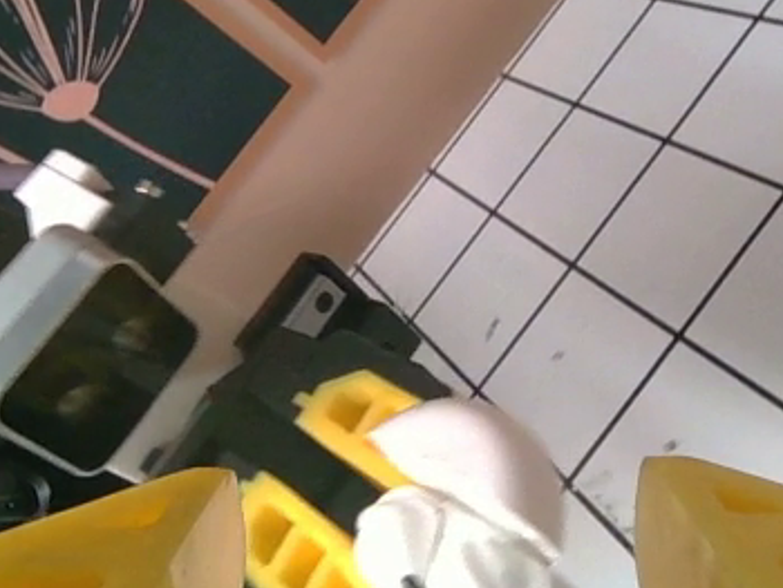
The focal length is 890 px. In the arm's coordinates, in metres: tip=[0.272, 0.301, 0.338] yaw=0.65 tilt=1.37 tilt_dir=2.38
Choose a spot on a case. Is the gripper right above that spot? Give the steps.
Case: pixel (473, 555)
Going straight down, the gripper lands: below the picture
Offset right in the picture ≈ -0.036 m
Offset up in the picture ≈ 0.026 m
Picture right, in the arm's axes = (cos(yaw), sin(yaw)) = (cos(0.65), sin(0.65)) = (0.796, 0.605)
Picture up, in the arm's axes = (-sin(yaw), cos(yaw)) = (-0.605, 0.796)
Move = offset right × picture right + offset up × picture up = -0.036 × (0.796, 0.605) + 0.026 × (-0.605, 0.796) = (-0.044, -0.001) m
New position = tip + move = (0.272, 0.301) + (-0.044, -0.001) = (0.228, 0.300) m
Distance to move = √((-0.044)² + (-0.001)²) = 0.044 m
Lined up (within 0.02 m)? 0.044 ≥ 0.02, so no
